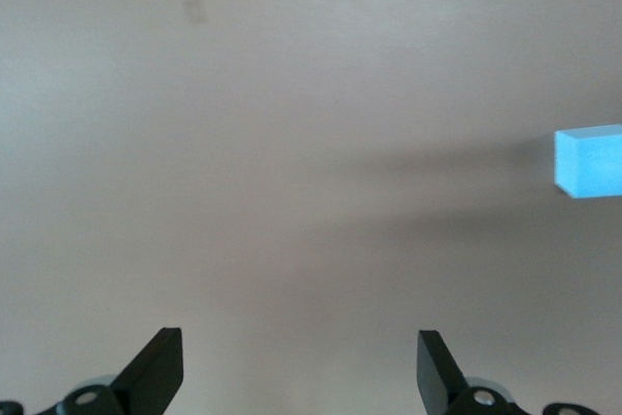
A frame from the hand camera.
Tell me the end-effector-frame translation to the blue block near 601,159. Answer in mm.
273 mm right, 70 mm up, 221 mm forward

